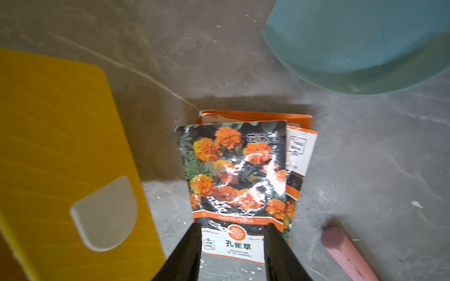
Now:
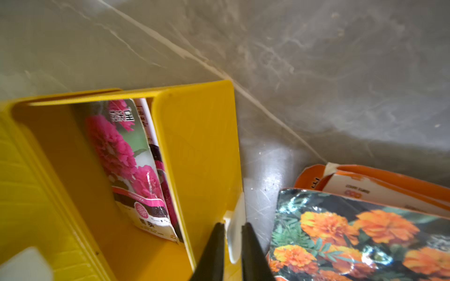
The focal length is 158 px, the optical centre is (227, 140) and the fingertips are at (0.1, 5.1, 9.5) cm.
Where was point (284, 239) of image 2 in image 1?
[192, 170]
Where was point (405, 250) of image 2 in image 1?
[242, 149]
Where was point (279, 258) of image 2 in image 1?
[195, 191]
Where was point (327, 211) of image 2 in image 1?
[202, 137]
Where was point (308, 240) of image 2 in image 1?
[204, 165]
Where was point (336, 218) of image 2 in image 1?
[207, 140]
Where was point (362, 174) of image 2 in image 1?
[216, 113]
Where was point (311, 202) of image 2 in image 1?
[193, 134]
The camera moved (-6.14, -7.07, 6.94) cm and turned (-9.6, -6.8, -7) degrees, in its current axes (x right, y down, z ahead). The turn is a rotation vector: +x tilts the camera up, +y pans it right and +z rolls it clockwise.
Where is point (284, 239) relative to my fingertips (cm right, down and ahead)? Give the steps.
Match in image 1: (192, 170)
Lens distortion: small
With the camera's turn undone = (192, 170) rotated by (9.6, 6.8, 7) degrees = (210, 140)
Parallax in y = 140 - 239 = -99 px
Pixels from centre = 140 - 140 = 0 px
Depth = (focal length · move down - pixels from centre · move ahead) / parallax = (158 · (-7.07) - 0 · 6.94) / (-99) = (-1117.06 - 0) / (-99) = -1117.06 / (-99) = 11.3 cm
Right of the camera ≈ 4.1 cm
Down from the camera ≈ 6.6 cm
Offset = (right, down, depth) - fingertips = (4.1, 6.6, 11.3) - (0.1, 5.1, 9.5) = (4.0, 1.5, 1.8) cm
Between the fingers? no
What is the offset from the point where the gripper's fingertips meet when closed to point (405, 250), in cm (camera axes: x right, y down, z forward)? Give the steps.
Match in image 1: (242, 149)
Lens distortion: small
With the camera's turn undone = (242, 149) rotated by (9.6, 6.8, 7) degrees = (262, 125)
Parallax in x = 262 - 405 = -143 px
Pixels from centre = 262 - 227 = 35 px
Depth = (focal length · move right - pixels from centre · move ahead) / parallax = (158 · (-6.14) - 35 · 6.94) / (-143) = (-970.12 - 242.9) / (-143) = -1213.02 / (-143) = 8.5 cm
Right of the camera ≈ 9.6 cm
Down from the camera ≈ 5.5 cm
Offset = (right, down, depth) - fingertips = (9.6, 5.5, 8.5) - (0.1, 5.1, 9.5) = (9.5, 0.4, -1.0) cm
Between the fingers? no
